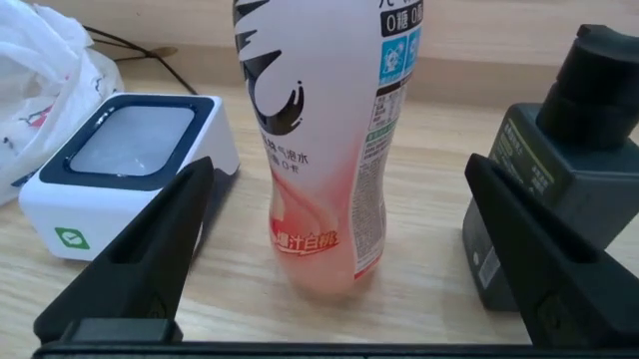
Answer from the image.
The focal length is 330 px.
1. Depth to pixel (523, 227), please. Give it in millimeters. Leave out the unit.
88
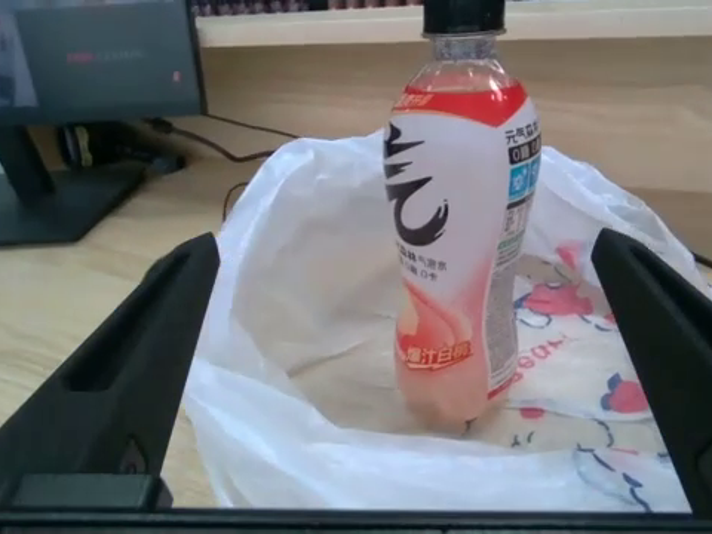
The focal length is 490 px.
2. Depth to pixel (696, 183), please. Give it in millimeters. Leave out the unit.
462
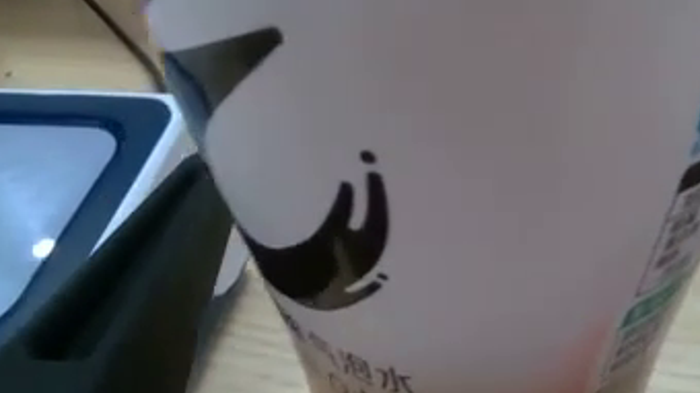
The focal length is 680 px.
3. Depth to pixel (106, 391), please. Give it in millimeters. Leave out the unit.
78
